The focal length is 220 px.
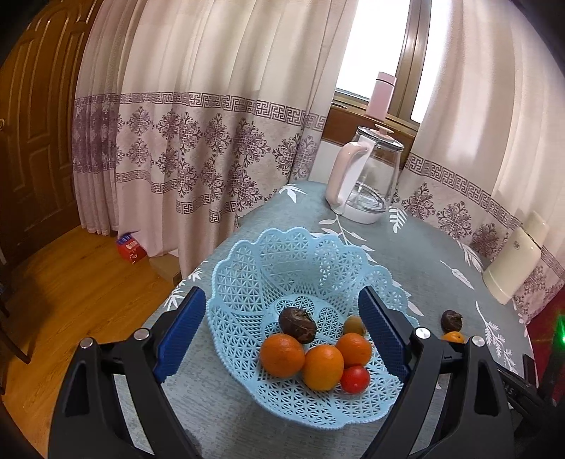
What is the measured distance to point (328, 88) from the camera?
0.521m

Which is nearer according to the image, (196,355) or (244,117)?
(196,355)

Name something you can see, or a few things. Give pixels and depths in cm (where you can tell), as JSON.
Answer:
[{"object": "dark brown fruit", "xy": [297, 325], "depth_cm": 17.7}, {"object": "red fruit", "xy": [355, 379], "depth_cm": 14.7}, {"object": "light blue lattice basket", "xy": [268, 261], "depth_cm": 24.1}, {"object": "glass kettle", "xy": [367, 177]}, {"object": "yellowish fruit", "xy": [354, 325], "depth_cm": 20.8}]

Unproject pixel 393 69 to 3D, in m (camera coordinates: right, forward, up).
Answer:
(0.407, 0.541, 0.585)

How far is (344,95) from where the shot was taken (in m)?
0.658

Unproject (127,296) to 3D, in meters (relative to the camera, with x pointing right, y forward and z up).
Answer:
(-0.781, 0.872, -0.333)

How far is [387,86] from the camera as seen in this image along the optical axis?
18.99 inches

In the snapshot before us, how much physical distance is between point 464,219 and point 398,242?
1.162ft

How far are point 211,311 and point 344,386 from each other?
5.10 inches

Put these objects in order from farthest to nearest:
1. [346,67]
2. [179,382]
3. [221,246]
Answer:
[346,67], [221,246], [179,382]

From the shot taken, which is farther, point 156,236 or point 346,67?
point 156,236

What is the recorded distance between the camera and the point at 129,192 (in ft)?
3.043

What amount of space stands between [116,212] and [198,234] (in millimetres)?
691

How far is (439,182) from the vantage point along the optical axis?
1.701 feet

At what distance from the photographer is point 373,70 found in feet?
1.886

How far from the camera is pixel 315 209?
0.437 meters

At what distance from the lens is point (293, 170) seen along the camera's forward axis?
67.0 centimetres

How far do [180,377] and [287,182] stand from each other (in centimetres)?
62.1
